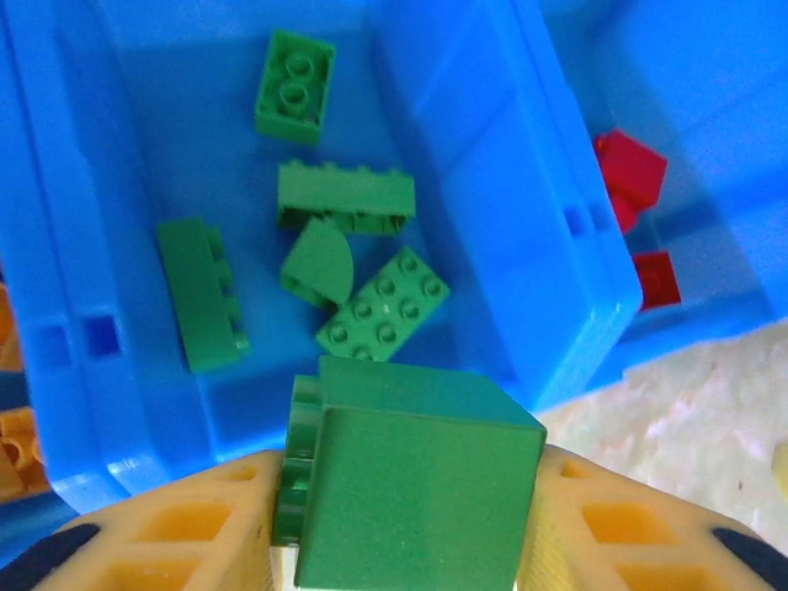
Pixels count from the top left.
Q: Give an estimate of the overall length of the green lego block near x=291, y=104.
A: It's 0.052m long.
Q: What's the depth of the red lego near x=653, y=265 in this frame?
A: It's about 0.273m away.
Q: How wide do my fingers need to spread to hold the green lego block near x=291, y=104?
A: Probably around 0.032m.
